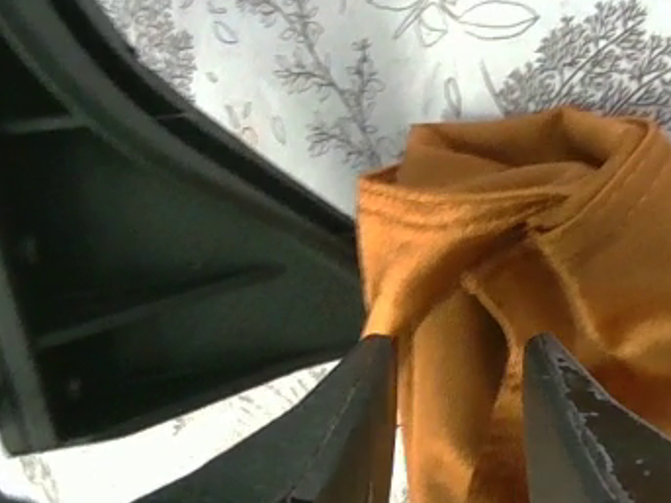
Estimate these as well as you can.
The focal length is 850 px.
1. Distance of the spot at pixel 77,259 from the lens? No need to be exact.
roughly 17 cm
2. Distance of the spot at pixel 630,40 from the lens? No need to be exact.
roughly 16 cm
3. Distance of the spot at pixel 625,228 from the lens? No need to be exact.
roughly 14 cm
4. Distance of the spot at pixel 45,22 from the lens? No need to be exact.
roughly 15 cm
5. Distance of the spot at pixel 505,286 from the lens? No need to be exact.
roughly 15 cm
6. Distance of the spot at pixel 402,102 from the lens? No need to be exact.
roughly 20 cm
